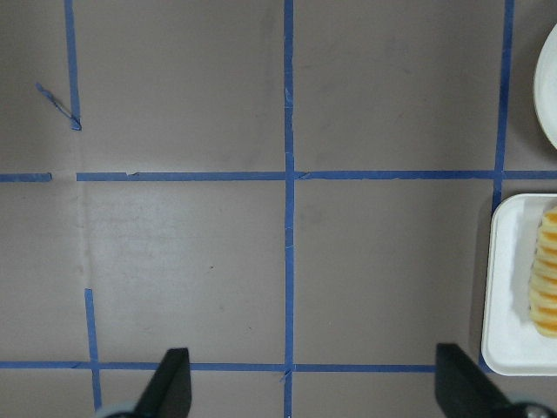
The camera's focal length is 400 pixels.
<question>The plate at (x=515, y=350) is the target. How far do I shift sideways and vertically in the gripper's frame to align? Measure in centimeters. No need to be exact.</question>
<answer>You'd move 27 cm to the right and 15 cm down.</answer>
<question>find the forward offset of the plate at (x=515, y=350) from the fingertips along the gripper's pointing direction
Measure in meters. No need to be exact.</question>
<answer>0.32 m ahead.</answer>
